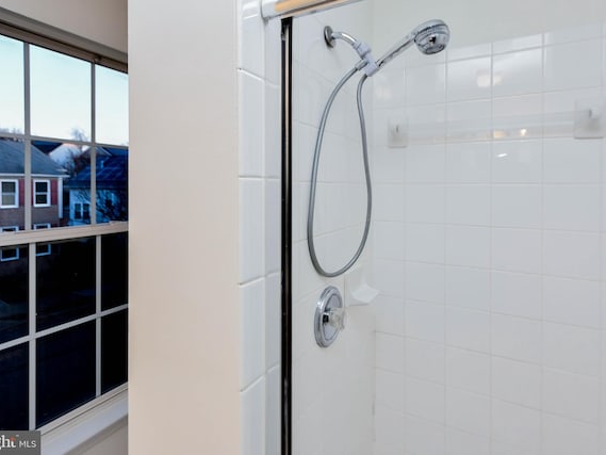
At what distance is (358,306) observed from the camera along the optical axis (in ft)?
4.30

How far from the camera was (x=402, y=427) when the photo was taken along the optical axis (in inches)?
57.6

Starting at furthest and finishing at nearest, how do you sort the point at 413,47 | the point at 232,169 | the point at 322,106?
the point at 413,47 > the point at 322,106 > the point at 232,169

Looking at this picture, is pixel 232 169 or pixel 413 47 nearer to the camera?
pixel 232 169

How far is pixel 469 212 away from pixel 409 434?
0.88 meters

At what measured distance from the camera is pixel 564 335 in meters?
1.19

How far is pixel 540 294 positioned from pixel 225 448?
1070 mm

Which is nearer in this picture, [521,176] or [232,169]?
[232,169]

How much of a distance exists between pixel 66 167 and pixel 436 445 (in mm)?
1781

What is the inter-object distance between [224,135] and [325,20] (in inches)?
23.4

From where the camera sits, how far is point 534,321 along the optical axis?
4.03 feet

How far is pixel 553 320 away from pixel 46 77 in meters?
1.97

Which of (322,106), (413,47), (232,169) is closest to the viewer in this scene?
(232,169)

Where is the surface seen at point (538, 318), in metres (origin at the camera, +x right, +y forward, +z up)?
(0.77, 1.22, -0.30)

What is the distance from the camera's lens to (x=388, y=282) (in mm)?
1467

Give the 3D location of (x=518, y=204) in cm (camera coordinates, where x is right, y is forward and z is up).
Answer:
(70, 122, 8)

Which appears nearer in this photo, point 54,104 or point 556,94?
point 556,94

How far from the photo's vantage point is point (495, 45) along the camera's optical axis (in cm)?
122

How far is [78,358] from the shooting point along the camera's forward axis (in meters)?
1.59

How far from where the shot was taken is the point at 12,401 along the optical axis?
1.40 meters

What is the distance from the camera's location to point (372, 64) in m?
1.16

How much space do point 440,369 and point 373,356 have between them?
252mm

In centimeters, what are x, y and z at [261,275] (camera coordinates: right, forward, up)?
(-8, 72, -9)
